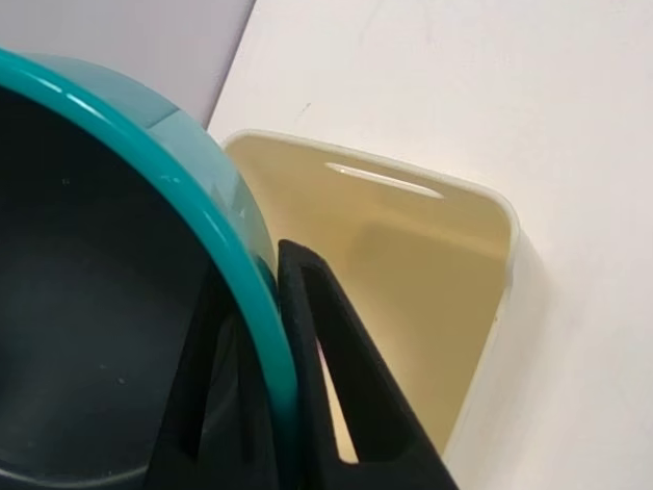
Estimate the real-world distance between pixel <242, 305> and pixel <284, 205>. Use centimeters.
My estimate is 28.8 centimeters.
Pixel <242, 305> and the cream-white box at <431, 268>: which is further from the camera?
The cream-white box at <431, 268> is farther.
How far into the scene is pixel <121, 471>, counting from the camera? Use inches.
Depth: 4.4 inches.
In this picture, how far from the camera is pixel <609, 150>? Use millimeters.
Its depth is about 303 millimeters.
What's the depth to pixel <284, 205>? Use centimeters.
Its depth is about 35.4 centimeters.
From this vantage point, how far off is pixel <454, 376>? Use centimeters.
Depth: 31.0 centimeters.
